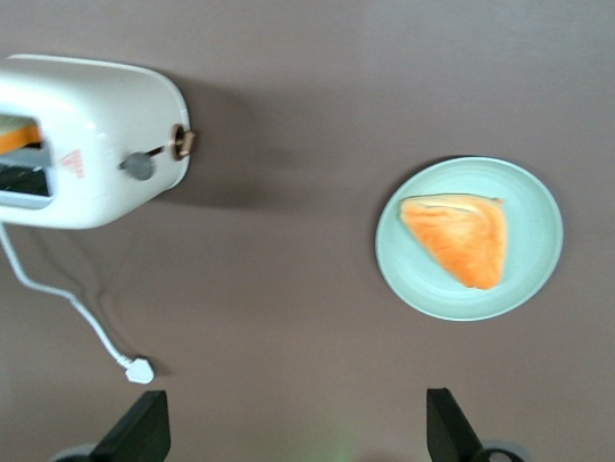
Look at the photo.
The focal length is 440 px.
Of the small grey knob near (136, 166) and the spot at (97, 409), the lower depth value goes to the small grey knob near (136, 166).
Depth-wise, of the spot at (26, 89) and the spot at (383, 257), the nearer is the spot at (26, 89).
The offset in depth of the spot at (217, 425) relative to the spot at (352, 122) is 0.207 meters.
Relative to the camera, the spot at (35, 190) sits at a depth of 0.389 meters.
The spot at (432, 314) lies at roughly 0.524 meters from the camera.
The actual distance between the spot at (383, 257) and the small grey knob near (136, 166) is close to 0.279 meters.
